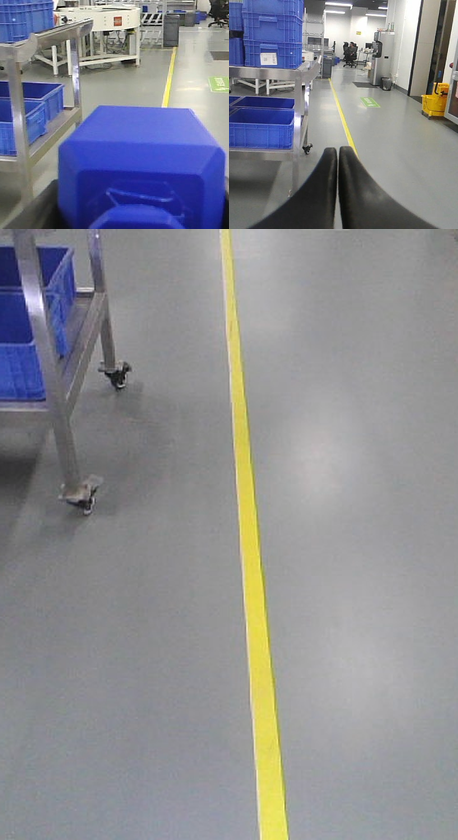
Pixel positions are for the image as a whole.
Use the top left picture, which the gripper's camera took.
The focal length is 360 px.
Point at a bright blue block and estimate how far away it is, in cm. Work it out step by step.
Location: (142, 160)
Endpoints: (58, 202), (224, 205)
Span in the image = √((224 - 58)² + (205 - 202)²) = 166 px
Physical span ≈ 4.5 cm
Distance from the camera = focal length × physical span / span in the image = 360 × 4.5 / 166 = 9.8 cm
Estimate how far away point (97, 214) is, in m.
0.092
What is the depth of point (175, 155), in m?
0.093
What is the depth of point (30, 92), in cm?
212.4
